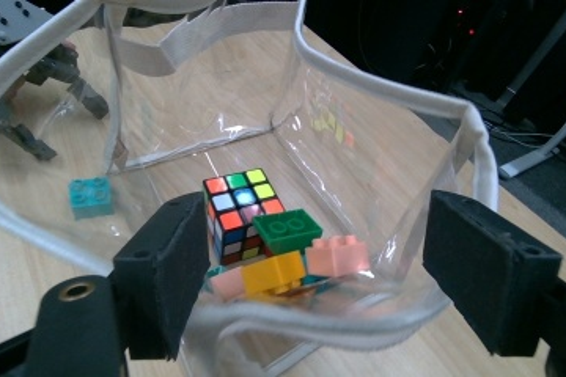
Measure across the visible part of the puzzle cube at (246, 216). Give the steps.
Real size ≈ 7.5 cm
Edge pixels: (237, 172), (254, 255)
Size in the image = √((254 - 237)² + (255 - 172)²) = 85 px
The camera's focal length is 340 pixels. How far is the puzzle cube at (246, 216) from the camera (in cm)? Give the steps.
Depth = focal length × real size / size in the image = 340 × 7.5 / 85 = 30.0 cm
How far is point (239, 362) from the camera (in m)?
0.254
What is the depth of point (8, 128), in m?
0.307
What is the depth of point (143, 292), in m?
0.064
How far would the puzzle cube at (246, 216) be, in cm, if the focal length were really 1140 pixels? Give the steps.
Depth = focal length × real size / size in the image = 1140 × 7.5 / 85 = 100.6 cm
